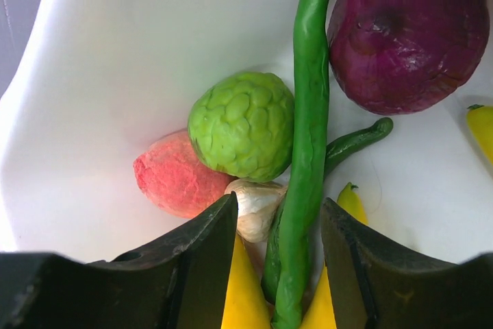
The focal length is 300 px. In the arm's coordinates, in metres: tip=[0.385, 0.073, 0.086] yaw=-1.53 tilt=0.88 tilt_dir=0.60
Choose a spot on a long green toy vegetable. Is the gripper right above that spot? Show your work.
Long green toy vegetable: at (304, 197)
Where the gripper would land: (309, 191)
Gap right in the picture ≈ -0.002 m
Gap up in the picture ≈ -0.004 m
Picture right, in the arm's axes = (cos(yaw), sin(yaw)) = (cos(-1.53), sin(-1.53)) = (0.041, -0.999)
Picture up, in the arm's axes = (-sin(yaw), cos(yaw)) = (0.999, 0.041)
Move = gap right × picture right + gap up × picture up = -0.002 × (0.041, -0.999) + (-0.004) × (0.999, 0.041) = (-0.004, 0.002) m
New position = tip + move = (0.385, 0.073) + (-0.004, 0.002) = (0.381, 0.075) m
Length of the move = √((-0.004)² + 0.002²) = 0.004 m
Lined up (within 0.02 m)? 0.004 < 0.02, so yes
